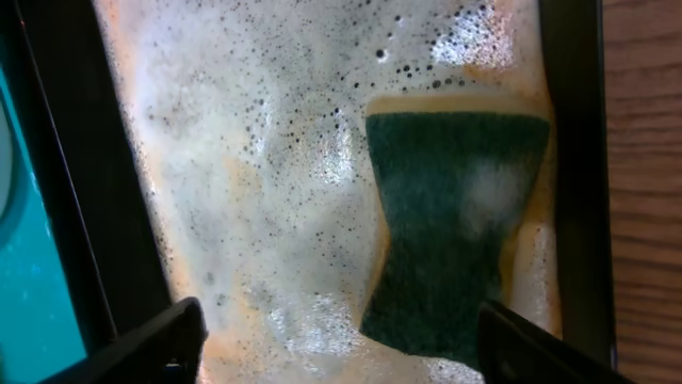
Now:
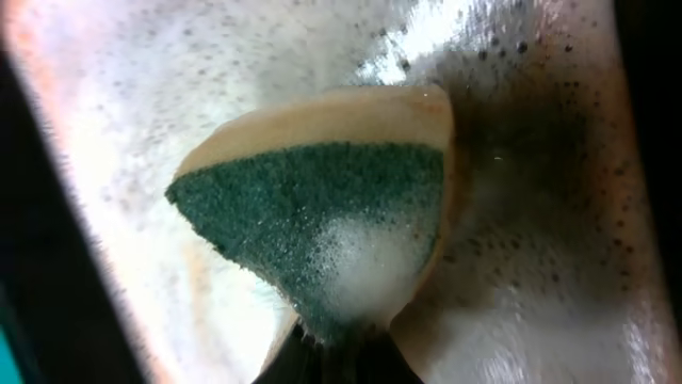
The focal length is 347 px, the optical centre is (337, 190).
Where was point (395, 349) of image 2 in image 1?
on the gripper
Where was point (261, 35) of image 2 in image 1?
out of view
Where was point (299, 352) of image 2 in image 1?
on the gripper
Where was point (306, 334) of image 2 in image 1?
on the gripper
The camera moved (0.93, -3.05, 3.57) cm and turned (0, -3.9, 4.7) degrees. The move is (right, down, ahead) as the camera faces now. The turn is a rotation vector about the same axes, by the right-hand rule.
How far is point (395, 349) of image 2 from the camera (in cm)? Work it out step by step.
Same point in image 1: it moves with the camera, so can't triangulate
Depth ≈ 6.7 cm
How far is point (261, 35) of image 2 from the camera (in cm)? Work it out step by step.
Same point in image 1: out of view, so can't triangulate
Depth ≈ 9.5 cm
